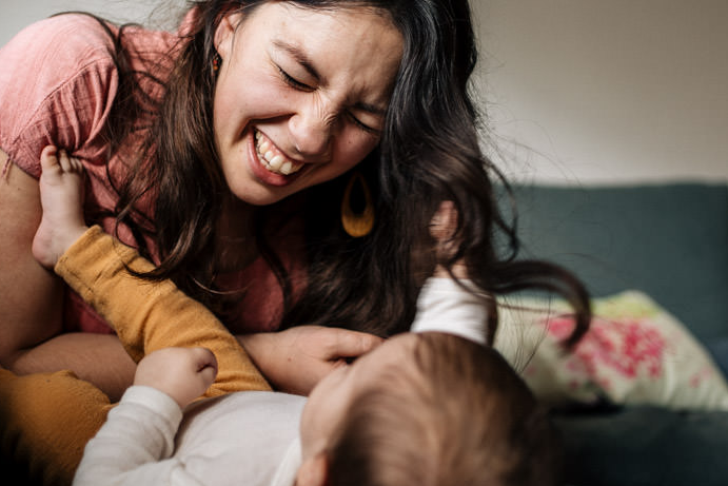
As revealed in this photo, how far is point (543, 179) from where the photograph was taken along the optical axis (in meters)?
2.20

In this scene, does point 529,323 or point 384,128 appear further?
point 529,323

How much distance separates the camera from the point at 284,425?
24.2 inches

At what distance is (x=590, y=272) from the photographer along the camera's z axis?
71.5 inches

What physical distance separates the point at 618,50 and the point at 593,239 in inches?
32.6

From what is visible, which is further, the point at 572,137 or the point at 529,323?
the point at 572,137

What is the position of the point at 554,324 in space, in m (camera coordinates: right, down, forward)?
(0.38, 0.16, 1.45)

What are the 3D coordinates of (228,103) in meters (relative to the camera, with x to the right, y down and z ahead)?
(-0.15, -0.16, 0.82)

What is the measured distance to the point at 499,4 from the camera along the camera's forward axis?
2.17 metres

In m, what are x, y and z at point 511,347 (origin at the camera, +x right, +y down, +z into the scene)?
(0.27, 0.19, 1.35)

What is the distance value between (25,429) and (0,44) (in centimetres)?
106

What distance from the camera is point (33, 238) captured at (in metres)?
0.81

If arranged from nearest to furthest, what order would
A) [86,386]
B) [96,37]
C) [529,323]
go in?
[86,386] < [96,37] < [529,323]

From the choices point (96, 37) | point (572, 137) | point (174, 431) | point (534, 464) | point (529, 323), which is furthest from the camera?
point (572, 137)

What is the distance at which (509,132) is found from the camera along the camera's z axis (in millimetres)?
2134

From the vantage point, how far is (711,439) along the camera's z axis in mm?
1246

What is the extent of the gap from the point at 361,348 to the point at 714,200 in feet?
5.31

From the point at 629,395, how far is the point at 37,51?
1215 mm

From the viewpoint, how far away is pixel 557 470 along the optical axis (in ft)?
1.74

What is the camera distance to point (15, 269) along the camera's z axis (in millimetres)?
802

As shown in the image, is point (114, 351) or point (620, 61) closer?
point (114, 351)

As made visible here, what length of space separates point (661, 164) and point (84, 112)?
2.07 metres

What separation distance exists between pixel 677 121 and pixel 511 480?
2244 mm
